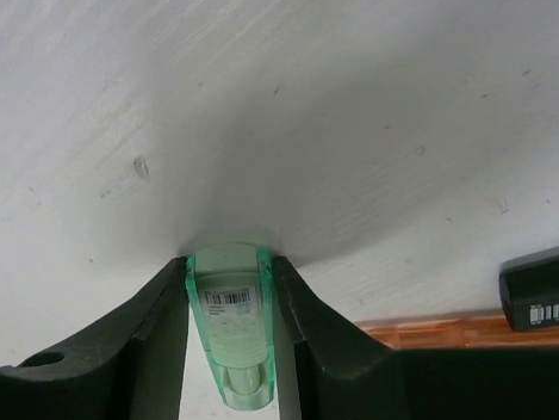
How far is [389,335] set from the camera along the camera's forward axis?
0.560 ft

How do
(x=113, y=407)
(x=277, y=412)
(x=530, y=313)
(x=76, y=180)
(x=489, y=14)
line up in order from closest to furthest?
(x=113, y=407)
(x=489, y=14)
(x=76, y=180)
(x=530, y=313)
(x=277, y=412)

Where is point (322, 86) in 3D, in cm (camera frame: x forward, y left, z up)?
(11.5, -1.0, 3.0)

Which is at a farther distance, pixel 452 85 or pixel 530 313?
pixel 530 313

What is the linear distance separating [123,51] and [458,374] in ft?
0.331

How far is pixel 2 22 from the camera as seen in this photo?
0.102 meters

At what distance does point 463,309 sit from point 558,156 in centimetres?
6.3

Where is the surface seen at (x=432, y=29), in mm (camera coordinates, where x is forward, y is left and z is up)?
(108, -34, 41)

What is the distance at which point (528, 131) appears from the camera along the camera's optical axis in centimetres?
12.6

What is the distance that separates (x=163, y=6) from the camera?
0.334 feet

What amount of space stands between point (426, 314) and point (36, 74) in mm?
143

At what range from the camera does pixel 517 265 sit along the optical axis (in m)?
0.156

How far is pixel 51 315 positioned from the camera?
164mm

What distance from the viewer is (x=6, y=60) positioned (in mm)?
107

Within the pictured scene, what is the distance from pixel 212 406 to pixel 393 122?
0.485 feet

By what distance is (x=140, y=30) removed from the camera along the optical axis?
105mm

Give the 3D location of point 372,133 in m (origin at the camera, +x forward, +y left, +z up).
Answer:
(0.124, -0.024, 0.020)

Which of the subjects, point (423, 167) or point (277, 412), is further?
point (277, 412)

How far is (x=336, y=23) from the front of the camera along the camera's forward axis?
0.348 feet

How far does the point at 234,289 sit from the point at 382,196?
0.051m

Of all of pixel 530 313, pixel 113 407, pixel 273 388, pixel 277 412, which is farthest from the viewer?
pixel 277 412

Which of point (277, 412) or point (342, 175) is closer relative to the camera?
point (342, 175)

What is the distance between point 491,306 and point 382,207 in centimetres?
6.2
